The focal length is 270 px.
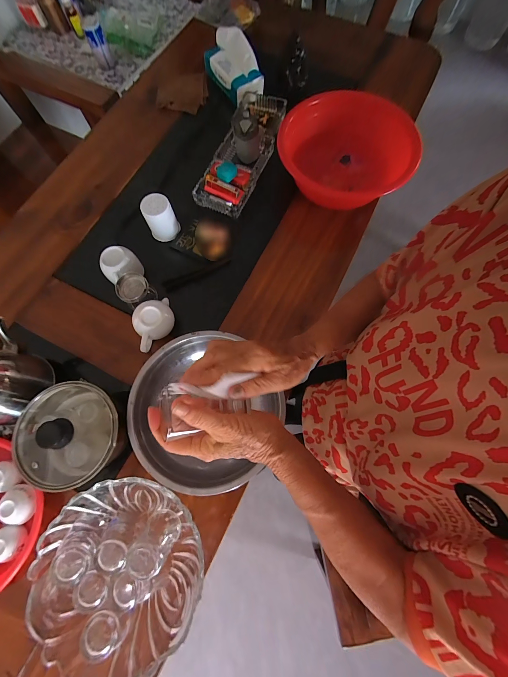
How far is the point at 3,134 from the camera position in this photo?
4.220 ft

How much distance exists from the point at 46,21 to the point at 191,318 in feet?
4.637

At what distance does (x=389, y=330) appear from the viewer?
11.27 inches

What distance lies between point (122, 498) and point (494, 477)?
49.0 cm

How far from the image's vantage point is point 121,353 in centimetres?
56.0

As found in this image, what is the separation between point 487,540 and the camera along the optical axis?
199 millimetres

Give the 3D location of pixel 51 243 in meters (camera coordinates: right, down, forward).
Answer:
(-0.469, -0.221, 0.629)

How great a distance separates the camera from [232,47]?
2.288 ft

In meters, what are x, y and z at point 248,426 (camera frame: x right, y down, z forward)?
(-0.005, 0.085, 0.261)

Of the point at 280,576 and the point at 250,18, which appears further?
the point at 280,576

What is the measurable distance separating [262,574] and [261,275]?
113.2 cm

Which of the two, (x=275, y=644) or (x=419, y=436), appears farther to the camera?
(x=275, y=644)

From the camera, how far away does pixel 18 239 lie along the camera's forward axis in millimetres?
626

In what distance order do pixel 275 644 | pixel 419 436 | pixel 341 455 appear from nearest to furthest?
pixel 419 436, pixel 341 455, pixel 275 644

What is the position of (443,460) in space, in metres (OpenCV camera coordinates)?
(0.151, 0.098, 0.217)

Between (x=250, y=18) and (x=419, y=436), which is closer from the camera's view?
(x=419, y=436)

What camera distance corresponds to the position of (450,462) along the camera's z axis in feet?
0.689

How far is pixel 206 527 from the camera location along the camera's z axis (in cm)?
48.9

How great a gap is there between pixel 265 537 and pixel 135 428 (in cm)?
93.0

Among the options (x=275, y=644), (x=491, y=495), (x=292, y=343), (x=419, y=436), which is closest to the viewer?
(x=491, y=495)

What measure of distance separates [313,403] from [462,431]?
0.239 m

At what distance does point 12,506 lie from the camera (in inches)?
17.67

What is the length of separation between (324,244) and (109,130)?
25.57 inches
